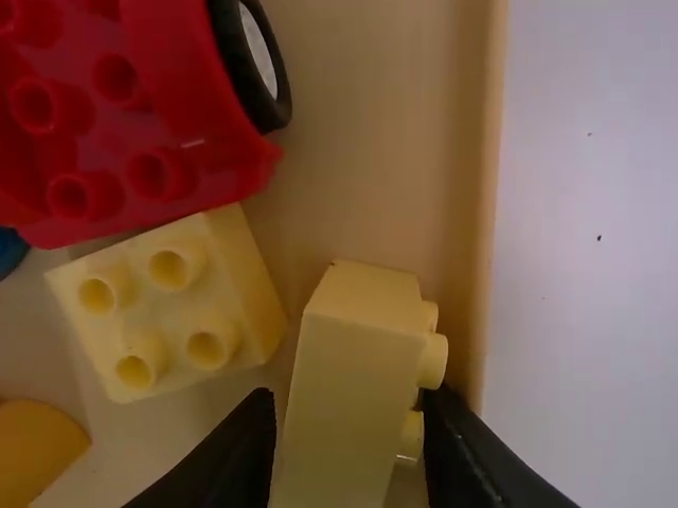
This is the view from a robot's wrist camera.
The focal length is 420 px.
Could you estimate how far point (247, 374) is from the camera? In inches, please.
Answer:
4.1 in
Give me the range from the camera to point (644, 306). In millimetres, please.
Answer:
91 mm
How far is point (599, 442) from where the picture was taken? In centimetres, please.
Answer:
10.1 cm
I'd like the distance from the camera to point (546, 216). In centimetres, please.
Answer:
8.9 cm
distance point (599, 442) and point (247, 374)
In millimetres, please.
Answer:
89 mm
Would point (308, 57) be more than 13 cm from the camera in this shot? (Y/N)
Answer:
N
